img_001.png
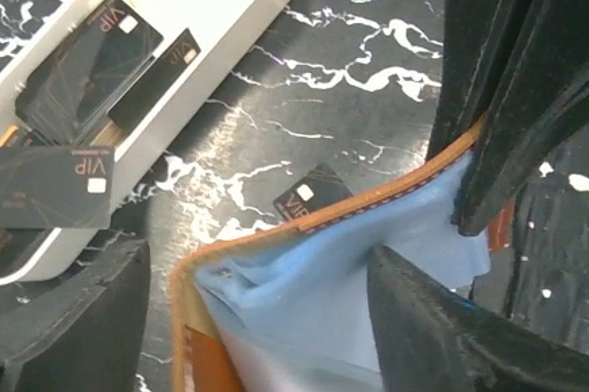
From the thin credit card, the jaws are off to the right as seen in the photo.
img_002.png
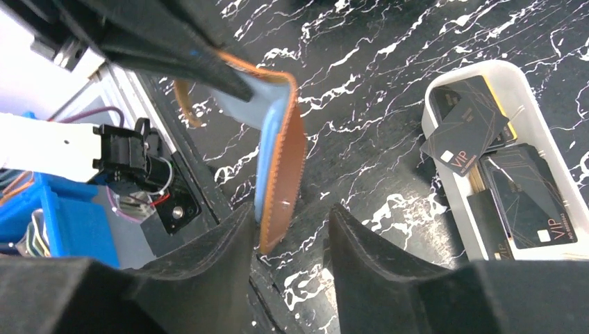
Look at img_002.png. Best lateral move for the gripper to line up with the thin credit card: right.
